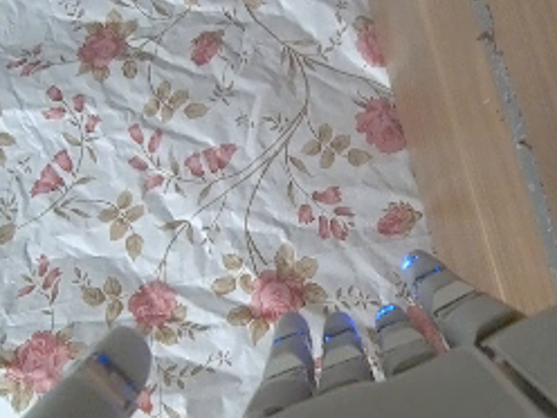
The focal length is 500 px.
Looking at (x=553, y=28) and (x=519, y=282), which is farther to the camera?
(x=519, y=282)

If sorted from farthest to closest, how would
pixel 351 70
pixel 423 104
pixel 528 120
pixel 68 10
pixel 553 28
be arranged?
1. pixel 68 10
2. pixel 351 70
3. pixel 423 104
4. pixel 528 120
5. pixel 553 28

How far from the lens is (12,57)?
0.607 m

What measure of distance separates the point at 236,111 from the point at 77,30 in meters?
0.213

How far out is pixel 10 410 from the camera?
490mm

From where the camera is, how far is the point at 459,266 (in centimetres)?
42.9

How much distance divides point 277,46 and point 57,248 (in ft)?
1.006

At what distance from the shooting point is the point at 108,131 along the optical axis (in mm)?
562

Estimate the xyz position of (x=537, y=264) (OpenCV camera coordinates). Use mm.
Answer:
(147, 29, 270)

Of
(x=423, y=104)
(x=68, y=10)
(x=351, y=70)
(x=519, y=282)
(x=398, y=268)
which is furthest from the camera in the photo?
(x=68, y=10)

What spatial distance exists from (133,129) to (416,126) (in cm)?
29.4

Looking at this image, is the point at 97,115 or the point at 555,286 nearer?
the point at 555,286

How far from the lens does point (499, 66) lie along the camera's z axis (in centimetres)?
26.8

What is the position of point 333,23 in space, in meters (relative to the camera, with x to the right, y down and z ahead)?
(0.064, -0.186, 0.573)

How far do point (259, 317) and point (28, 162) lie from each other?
29.8 centimetres

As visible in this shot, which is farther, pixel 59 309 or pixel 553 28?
pixel 59 309

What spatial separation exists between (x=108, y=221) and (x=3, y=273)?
0.116m

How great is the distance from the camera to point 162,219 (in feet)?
1.743

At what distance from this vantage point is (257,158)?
0.534 meters

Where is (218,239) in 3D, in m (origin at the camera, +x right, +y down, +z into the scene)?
(-0.057, 0.030, 0.515)

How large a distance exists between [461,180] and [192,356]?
0.291m

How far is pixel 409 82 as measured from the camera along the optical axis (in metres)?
0.461

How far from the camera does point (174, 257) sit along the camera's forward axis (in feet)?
1.703
